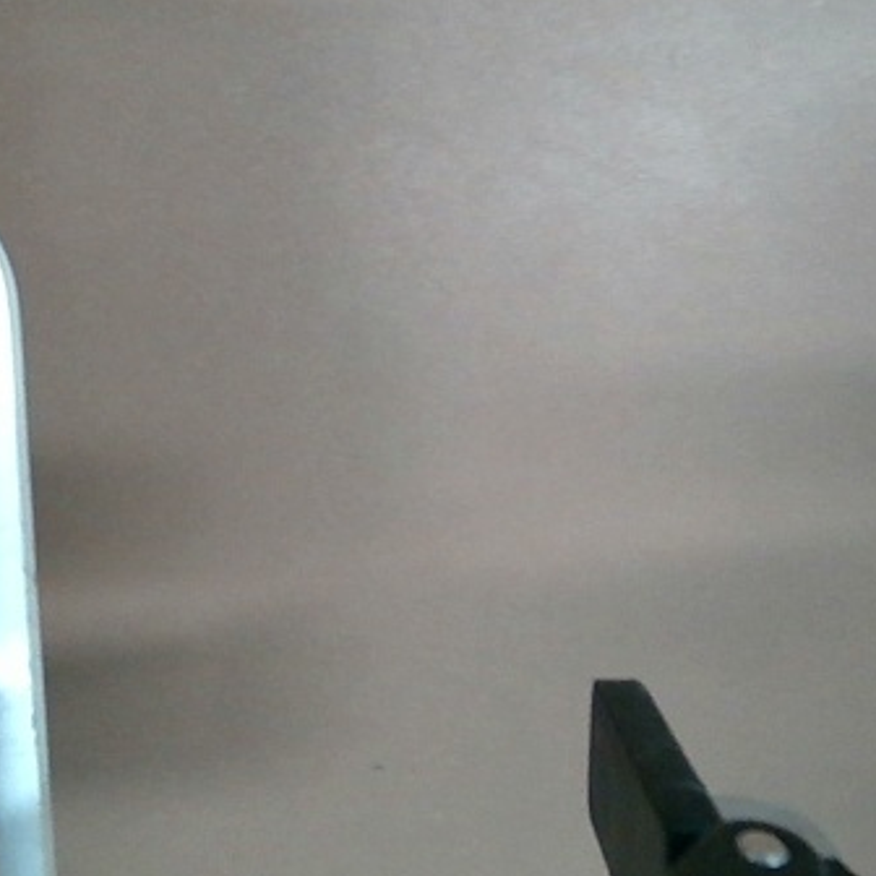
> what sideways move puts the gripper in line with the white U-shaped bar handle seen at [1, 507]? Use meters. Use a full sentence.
The off-center distance of the white U-shaped bar handle seen at [1, 507] from the gripper centerline is 0.038 meters left.
